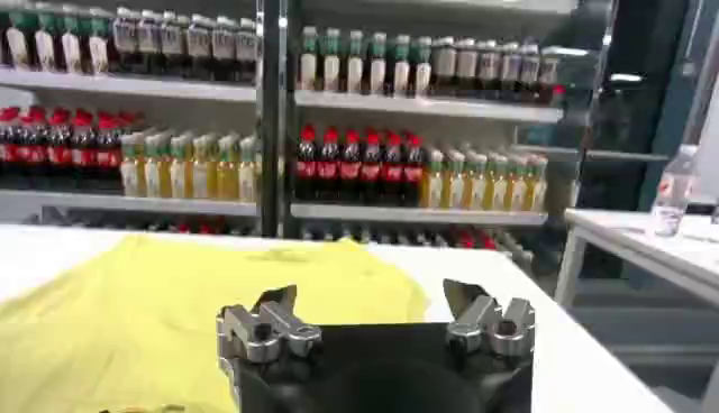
Which of these is closer to the viewer: the spot at [366, 84] or the shirt @ [146, 314]?
The shirt @ [146, 314].
How much farther than the spot at [235, 94] is the spot at [595, 301] from the camera?
3.2 ft.
Is the spot at [608, 166] more than 10 ft from where the picture was taken? (Y/N)
N.
closer to camera: the spot at [686, 61] or the spot at [519, 58]?
The spot at [519, 58].
What distance is the spot at [281, 93] from the camera at?
3.5 ft.
